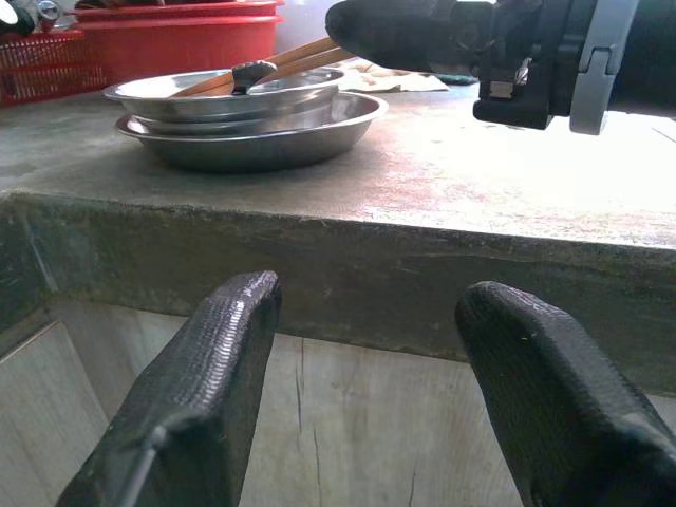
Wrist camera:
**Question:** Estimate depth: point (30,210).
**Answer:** around 9.9 inches

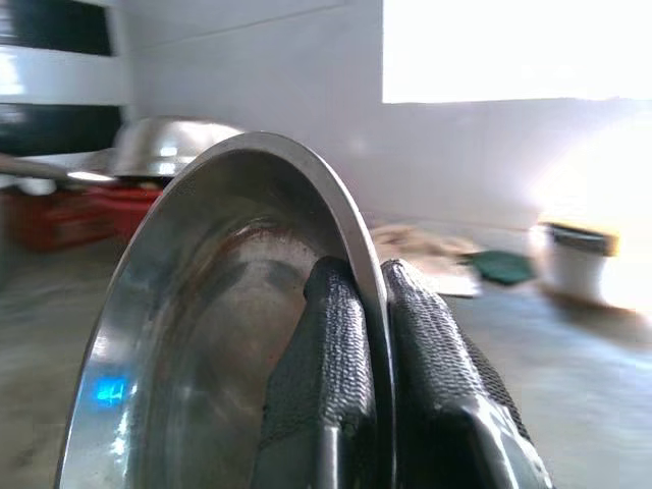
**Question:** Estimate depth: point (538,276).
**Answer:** around 17.9 inches

